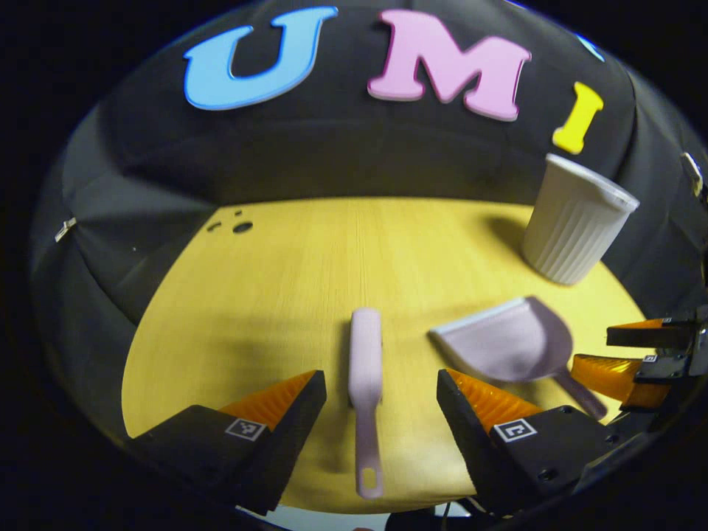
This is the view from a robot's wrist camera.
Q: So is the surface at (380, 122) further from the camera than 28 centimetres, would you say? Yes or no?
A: Yes.
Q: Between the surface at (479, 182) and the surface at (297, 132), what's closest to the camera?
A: The surface at (297, 132).
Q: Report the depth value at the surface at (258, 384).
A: Approximately 26.2 centimetres.
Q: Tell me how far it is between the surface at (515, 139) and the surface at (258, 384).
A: Approximately 87.7 centimetres.
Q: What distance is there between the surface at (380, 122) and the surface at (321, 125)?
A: Approximately 14.3 centimetres.
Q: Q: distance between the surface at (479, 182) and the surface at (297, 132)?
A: Approximately 54.3 centimetres.
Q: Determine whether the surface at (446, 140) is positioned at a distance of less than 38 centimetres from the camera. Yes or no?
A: No.
